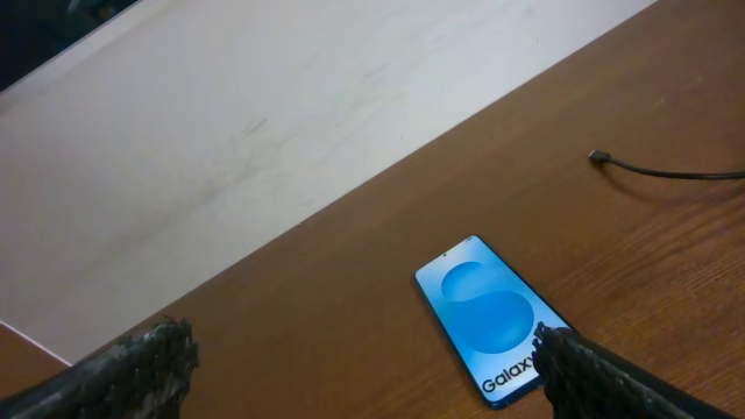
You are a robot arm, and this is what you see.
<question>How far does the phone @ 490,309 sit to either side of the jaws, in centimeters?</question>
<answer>right by 9.2 cm</answer>
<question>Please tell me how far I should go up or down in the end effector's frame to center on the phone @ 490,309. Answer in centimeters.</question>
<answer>down by 12.7 cm</answer>
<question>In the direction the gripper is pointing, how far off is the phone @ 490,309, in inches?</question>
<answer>6.3 in</answer>
